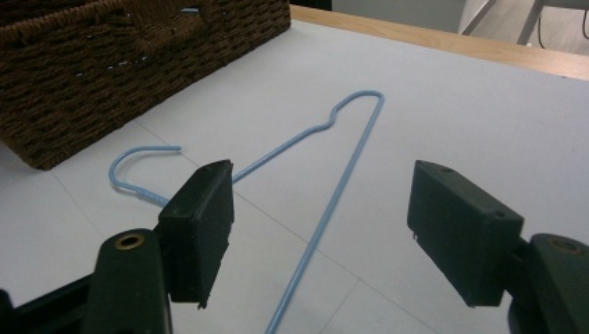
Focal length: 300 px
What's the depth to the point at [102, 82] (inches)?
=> approx. 11.8in
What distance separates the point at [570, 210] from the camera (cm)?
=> approx. 20.0cm
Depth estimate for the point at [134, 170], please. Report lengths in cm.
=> approx. 27.8cm
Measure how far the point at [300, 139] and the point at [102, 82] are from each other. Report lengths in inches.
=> approx. 8.1in
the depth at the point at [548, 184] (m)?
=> approx. 0.216m
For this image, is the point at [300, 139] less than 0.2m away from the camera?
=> nope
